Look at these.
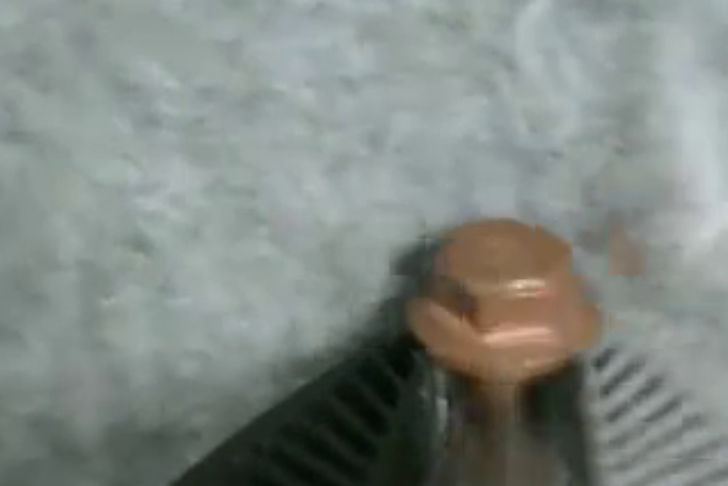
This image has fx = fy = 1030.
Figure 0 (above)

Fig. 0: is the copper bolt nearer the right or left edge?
right
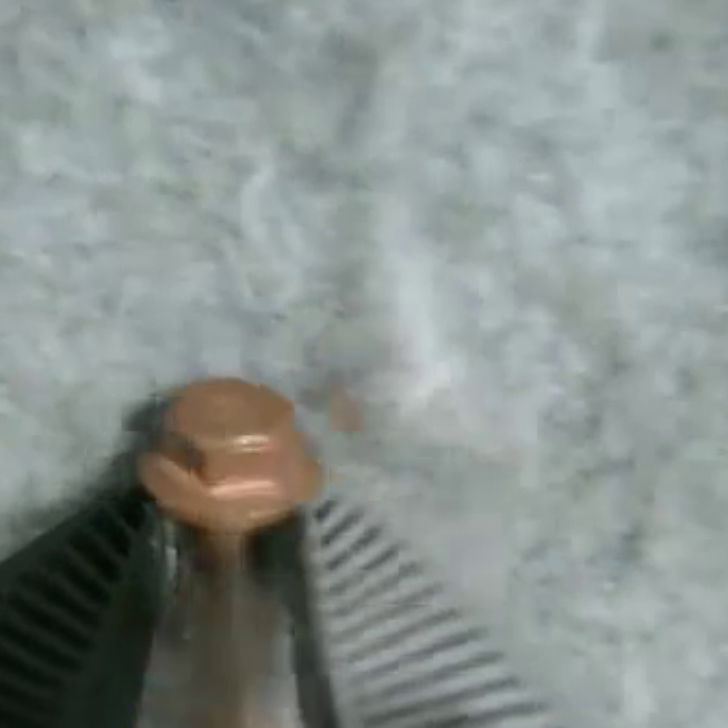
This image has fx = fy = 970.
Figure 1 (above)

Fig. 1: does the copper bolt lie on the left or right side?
left
